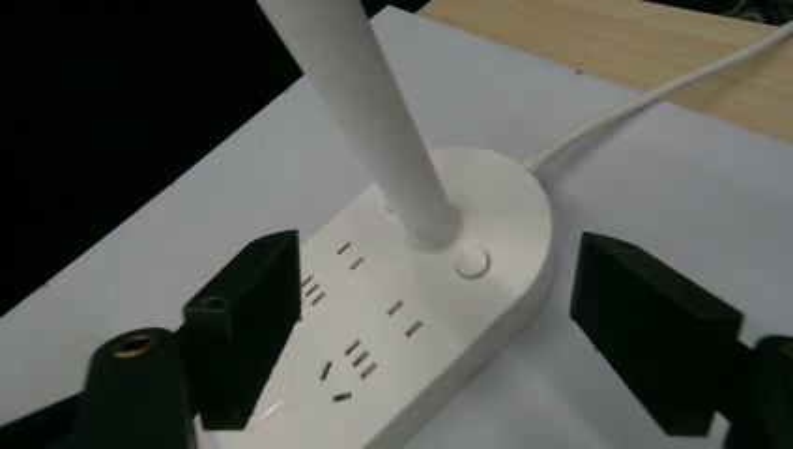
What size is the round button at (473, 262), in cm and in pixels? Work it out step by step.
Physical span ≈ 1.4 cm
Endpoints: (455, 262), (489, 262)
Span in the image = 489 - 455 = 34 px
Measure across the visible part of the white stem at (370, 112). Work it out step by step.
Physical span ≈ 2.1 cm
Endpoints: (342, 130), (401, 93)
Span in the image = √((401 - 342)² + (130 - 93)²) = 70 px
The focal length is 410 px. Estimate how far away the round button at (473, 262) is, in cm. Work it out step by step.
Distance from the camera = focal length · physical span / span in the image = 410 · 1.4 / 34 = 16.9 cm
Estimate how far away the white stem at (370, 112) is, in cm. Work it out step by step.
Distance from the camera = focal length · physical span / span in the image = 410 · 2.1 / 70 = 12.3 cm
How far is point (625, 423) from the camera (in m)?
0.15
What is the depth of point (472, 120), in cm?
25.7
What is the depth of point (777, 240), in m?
0.16
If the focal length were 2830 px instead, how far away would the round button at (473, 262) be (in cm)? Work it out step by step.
Distance from the camera = focal length · physical span / span in the image = 2830 · 1.4 / 34 = 116.5 cm
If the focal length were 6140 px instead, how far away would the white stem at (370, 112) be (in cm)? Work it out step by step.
Distance from the camera = focal length · physical span / span in the image = 6140 · 2.1 / 70 = 184.2 cm
